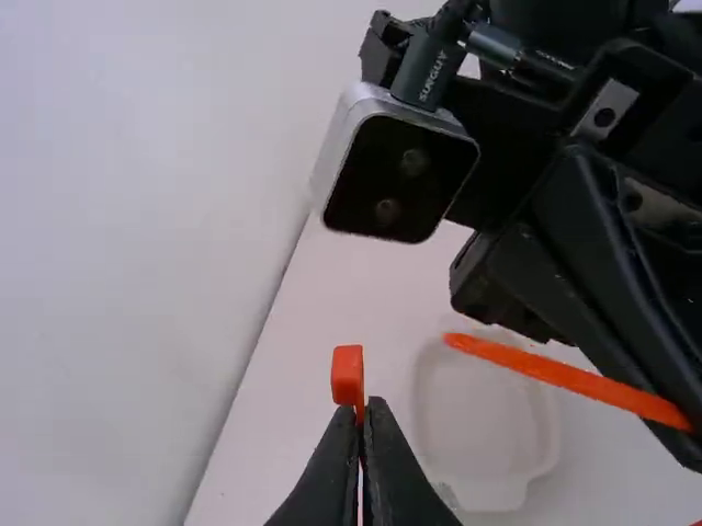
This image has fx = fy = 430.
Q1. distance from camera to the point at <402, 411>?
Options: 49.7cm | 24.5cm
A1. 49.7cm

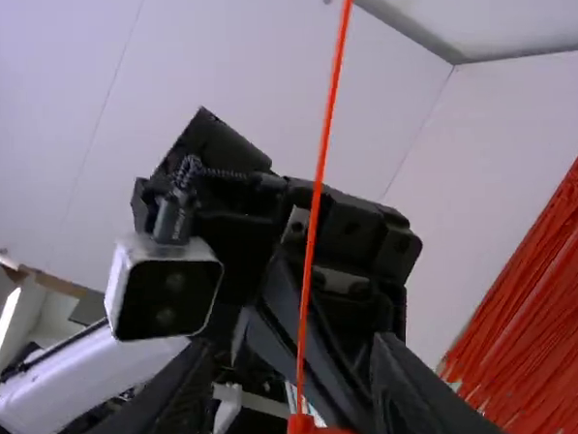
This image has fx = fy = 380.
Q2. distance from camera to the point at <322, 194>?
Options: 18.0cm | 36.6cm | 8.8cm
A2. 18.0cm

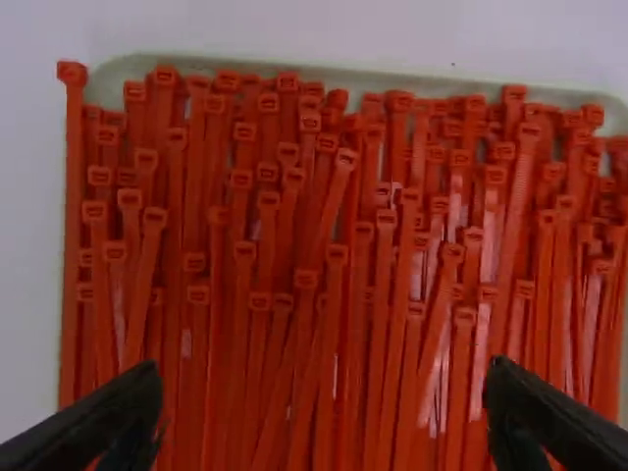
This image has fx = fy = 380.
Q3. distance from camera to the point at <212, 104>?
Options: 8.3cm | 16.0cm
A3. 16.0cm

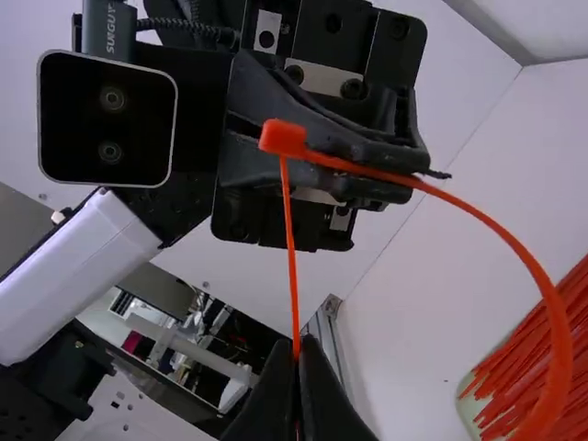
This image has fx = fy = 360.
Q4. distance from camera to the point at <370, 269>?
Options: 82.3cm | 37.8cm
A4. 82.3cm

